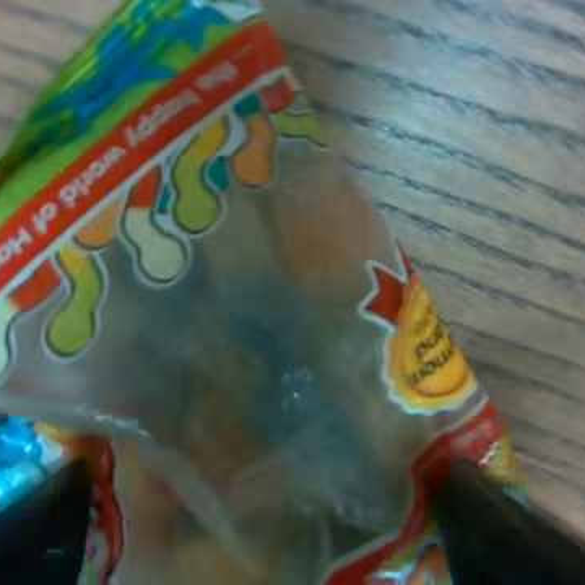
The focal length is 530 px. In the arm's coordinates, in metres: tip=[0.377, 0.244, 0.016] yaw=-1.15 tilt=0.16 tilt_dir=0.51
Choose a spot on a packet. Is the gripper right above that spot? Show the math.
Packet: pixel (155, 294)
Where the gripper would land: (262, 472)
Offset right in the image ≈ -0.019 m
Offset up in the image ≈ 0.033 m
Image right, in the arm's axes = (cos(yaw), sin(yaw)) = (cos(-1.15), sin(-1.15)) = (0.408, -0.913)
Image up, in the arm's axes = (-sin(yaw), cos(yaw)) = (0.913, 0.408)
Move = offset right · image right + offset up · image up = -0.019 · (0.408, -0.913) + 0.033 · (0.913, 0.408) = (0.022, 0.031) m
Goal = tip + move = (0.377, 0.244) + (0.022, 0.031) = (0.399, 0.275) m
Length of the move = √(0.022² + 0.031²) = 0.038 m
Lined up (within 0.02 m)? 0.038 ≥ 0.02, so no
